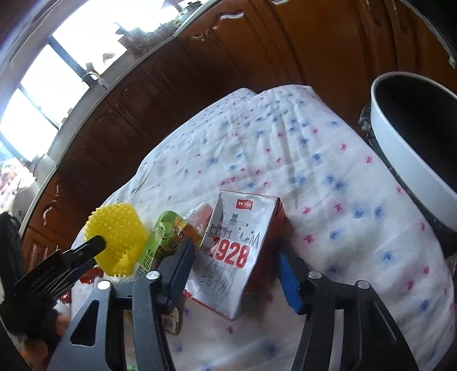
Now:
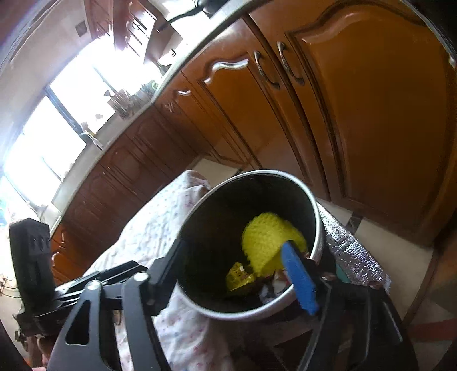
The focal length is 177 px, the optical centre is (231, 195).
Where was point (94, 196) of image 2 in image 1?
[96, 138]
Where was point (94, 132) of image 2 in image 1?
[100, 73]
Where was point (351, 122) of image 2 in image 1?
out of view
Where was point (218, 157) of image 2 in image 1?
hidden
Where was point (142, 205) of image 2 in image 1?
[151, 148]
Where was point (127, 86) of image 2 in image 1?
[143, 25]
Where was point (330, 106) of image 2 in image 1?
[423, 62]
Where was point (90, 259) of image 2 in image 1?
[88, 213]
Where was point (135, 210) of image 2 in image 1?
[143, 153]
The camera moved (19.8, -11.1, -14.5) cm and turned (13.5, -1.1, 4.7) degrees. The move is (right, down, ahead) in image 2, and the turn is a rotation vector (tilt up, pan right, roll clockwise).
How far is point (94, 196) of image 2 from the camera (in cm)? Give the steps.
In image 1: (96, 138)
Lens distortion: too large to triangulate
Estimated depth ≈ 125.6 cm
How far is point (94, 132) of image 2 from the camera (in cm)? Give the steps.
In image 1: (100, 73)
Lens distortion: too large to triangulate
Estimated depth ≈ 145.7 cm
